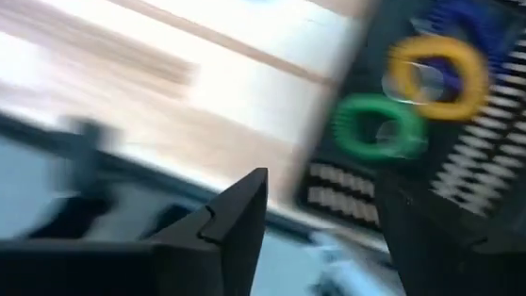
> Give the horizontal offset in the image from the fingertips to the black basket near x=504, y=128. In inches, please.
4.3 inches right
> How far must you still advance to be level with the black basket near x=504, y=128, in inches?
2.6 inches
